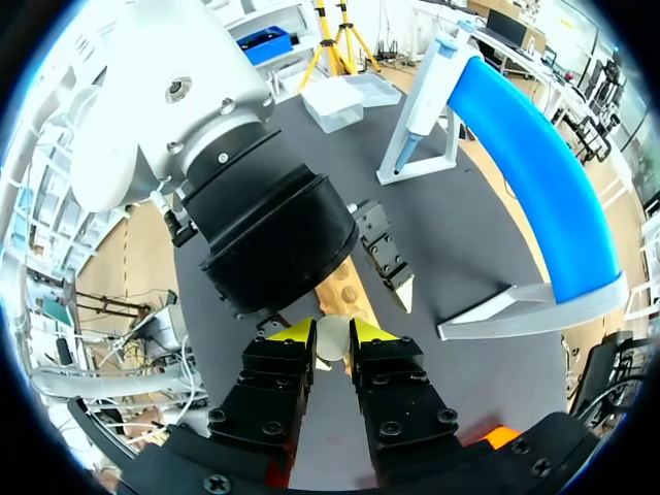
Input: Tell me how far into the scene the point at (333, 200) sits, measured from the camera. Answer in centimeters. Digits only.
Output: 7.8
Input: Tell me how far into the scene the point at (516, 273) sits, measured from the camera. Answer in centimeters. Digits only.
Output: 28.3
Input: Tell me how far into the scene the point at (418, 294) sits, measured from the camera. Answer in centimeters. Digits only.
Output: 31.1
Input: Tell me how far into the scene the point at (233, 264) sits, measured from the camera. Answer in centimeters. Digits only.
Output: 6.5
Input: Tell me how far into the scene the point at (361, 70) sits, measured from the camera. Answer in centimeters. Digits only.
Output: 168.6
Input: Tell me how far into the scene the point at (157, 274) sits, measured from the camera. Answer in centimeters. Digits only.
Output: 132.6
